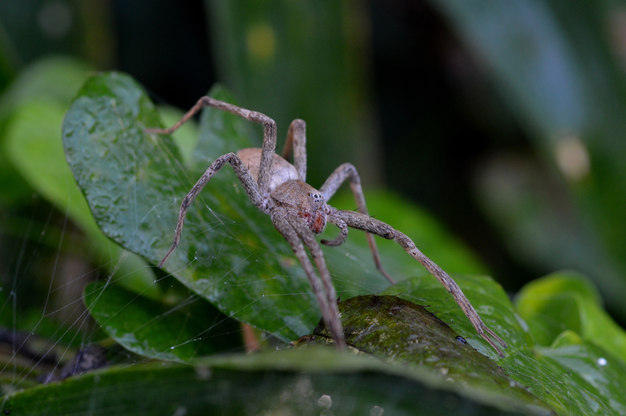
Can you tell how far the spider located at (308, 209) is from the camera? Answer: 0.083 m.
